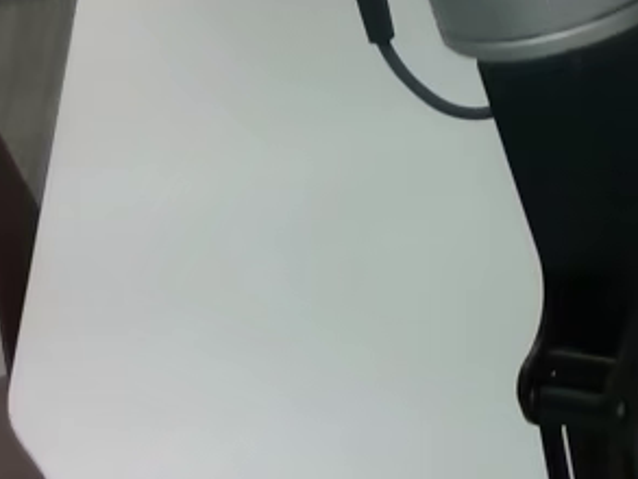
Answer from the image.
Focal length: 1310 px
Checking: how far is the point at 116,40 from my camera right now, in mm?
626
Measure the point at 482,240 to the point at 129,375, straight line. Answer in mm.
133
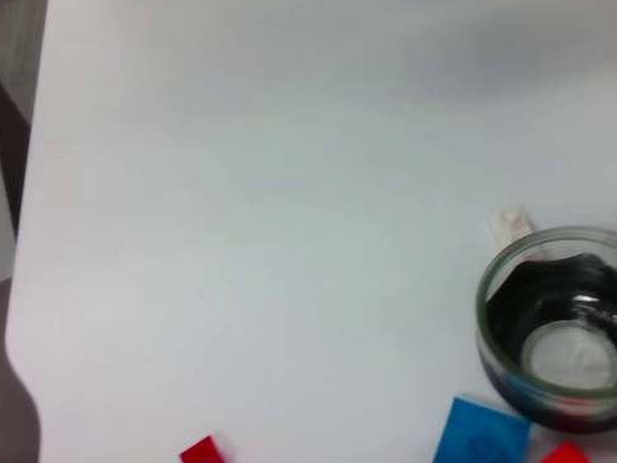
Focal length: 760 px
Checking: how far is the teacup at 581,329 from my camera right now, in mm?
326
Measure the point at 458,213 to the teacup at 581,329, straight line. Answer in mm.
85
